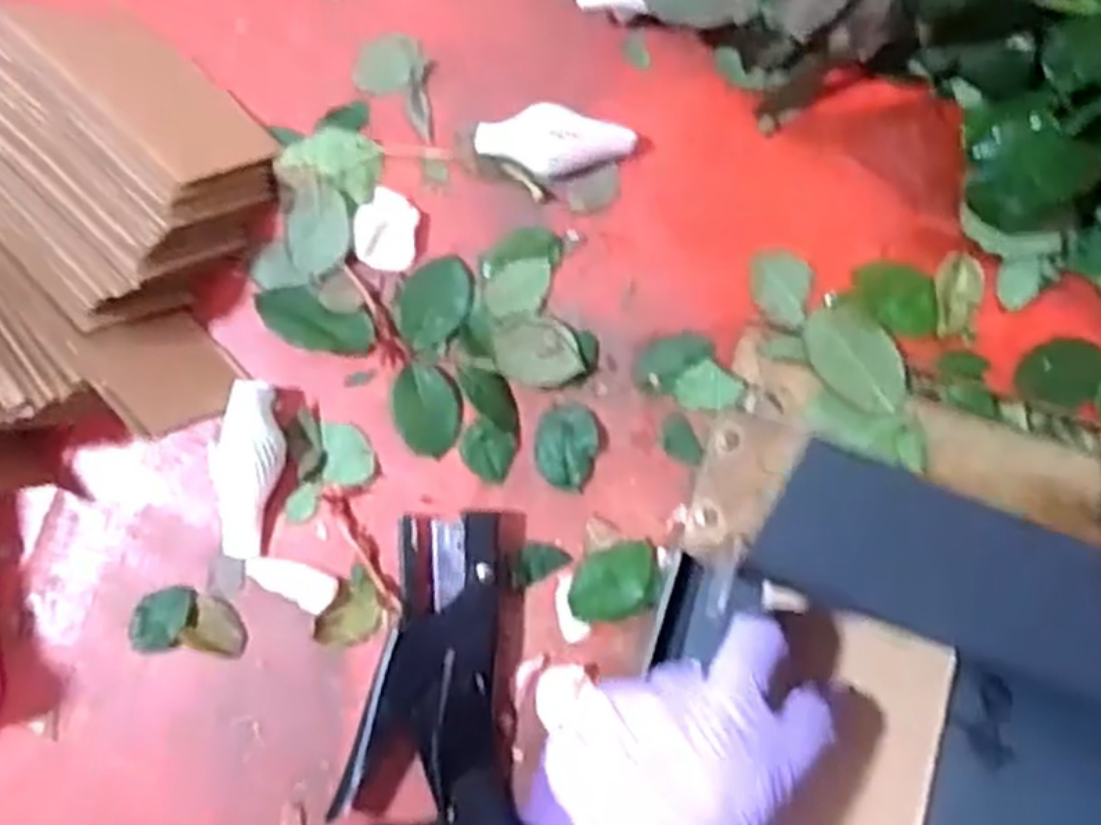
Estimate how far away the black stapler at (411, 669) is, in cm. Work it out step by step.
Opposite edges: (413, 515), (335, 822)
Real span: about 15.1 cm
Span in the image = sqrt((413 - 335)^2 + (822 - 515)^2) = 317 px
Focal length: about 1050 px
Depth = focal length * real span / span in the image = 1050 * 15.1 / 317 = 50.0 cm
